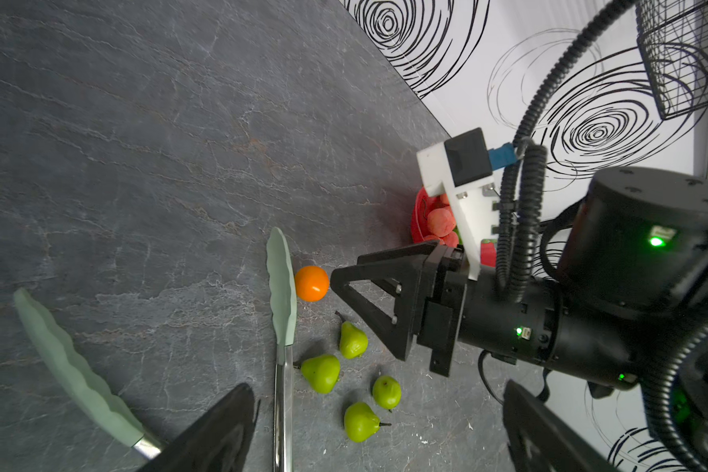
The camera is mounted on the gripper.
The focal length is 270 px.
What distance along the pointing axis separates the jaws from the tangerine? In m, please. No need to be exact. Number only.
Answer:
0.14
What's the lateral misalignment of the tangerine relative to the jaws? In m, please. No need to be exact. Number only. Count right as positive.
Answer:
-0.06
